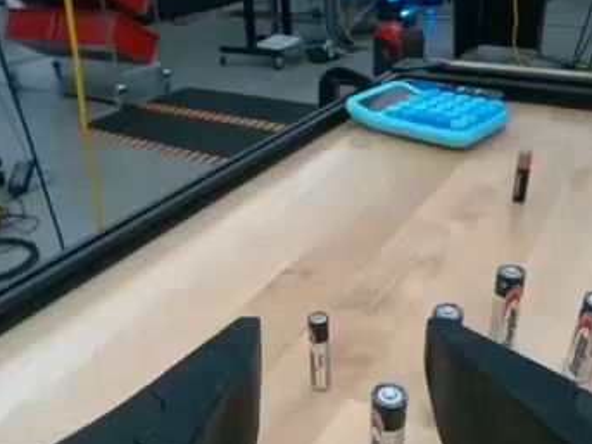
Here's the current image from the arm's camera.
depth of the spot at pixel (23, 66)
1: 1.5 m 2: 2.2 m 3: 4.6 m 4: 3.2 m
3

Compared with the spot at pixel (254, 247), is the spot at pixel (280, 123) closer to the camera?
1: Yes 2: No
2

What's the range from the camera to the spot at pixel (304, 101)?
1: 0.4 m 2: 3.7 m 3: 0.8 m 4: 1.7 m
2

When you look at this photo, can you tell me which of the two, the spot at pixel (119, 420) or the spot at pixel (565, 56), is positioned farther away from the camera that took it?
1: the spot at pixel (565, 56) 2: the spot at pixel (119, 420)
1

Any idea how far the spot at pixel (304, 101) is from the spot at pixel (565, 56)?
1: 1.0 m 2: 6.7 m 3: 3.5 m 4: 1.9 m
4

